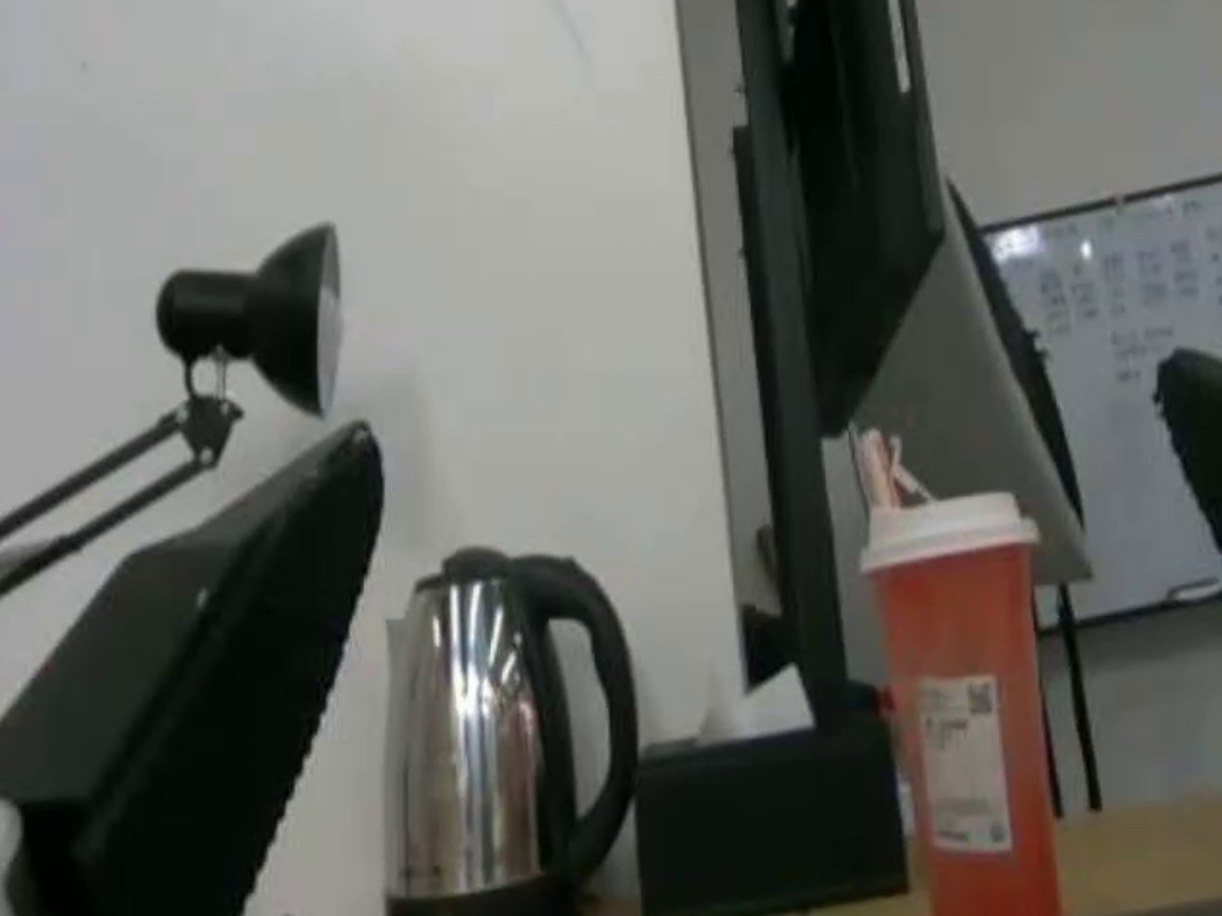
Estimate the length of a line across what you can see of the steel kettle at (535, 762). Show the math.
Actual size ≈ 19.8 cm
Edge pixels: (387, 762), (636, 762)
Apparent size = 636 − 387 = 249 px
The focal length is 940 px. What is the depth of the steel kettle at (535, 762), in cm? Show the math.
Distance from the camera = focal length × actual size / apparent size = 940 × 19.8 / 249 = 74.7 cm
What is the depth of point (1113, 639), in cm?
272.8
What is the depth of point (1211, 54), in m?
2.950
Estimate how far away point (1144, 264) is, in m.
2.719
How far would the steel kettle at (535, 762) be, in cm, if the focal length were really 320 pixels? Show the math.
Distance from the camera = focal length × actual size / apparent size = 320 × 19.8 / 249 = 25.4 cm
